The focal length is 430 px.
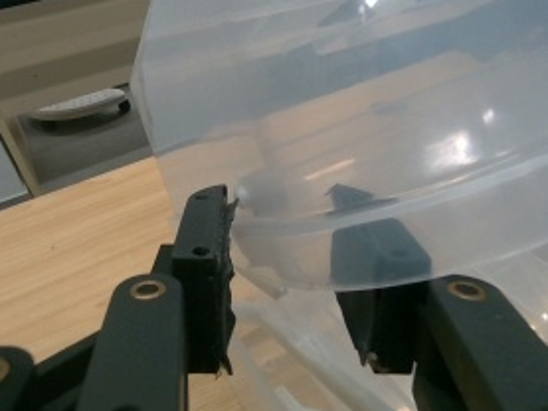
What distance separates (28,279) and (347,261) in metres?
0.348

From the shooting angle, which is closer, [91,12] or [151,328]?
[151,328]

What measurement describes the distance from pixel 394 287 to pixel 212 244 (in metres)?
0.035

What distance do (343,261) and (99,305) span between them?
29.0cm

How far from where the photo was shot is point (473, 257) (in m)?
0.080

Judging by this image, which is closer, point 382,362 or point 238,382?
point 382,362

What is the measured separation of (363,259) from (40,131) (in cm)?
202.0

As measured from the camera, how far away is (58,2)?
1141mm

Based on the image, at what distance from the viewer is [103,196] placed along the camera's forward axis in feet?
1.422

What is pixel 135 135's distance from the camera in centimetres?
171.4

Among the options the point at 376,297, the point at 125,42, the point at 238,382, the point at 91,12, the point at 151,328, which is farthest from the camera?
the point at 125,42

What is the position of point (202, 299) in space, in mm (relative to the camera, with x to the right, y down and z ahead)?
(-13, 17, 78)

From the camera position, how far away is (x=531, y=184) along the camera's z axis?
8.0 cm

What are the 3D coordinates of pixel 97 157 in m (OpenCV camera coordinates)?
(-0.680, -0.187, 1.599)

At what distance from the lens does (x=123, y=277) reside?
34.6 cm

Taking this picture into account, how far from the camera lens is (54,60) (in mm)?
1208

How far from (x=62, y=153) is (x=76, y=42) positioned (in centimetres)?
56.6

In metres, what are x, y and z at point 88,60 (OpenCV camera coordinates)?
(-0.571, -0.447, 1.261)

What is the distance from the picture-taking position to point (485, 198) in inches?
3.15

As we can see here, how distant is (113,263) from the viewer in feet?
1.177

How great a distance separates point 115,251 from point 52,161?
4.740ft

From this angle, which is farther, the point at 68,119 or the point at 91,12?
the point at 68,119

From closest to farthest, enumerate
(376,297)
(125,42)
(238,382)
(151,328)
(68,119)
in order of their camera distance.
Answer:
(151,328), (376,297), (238,382), (125,42), (68,119)
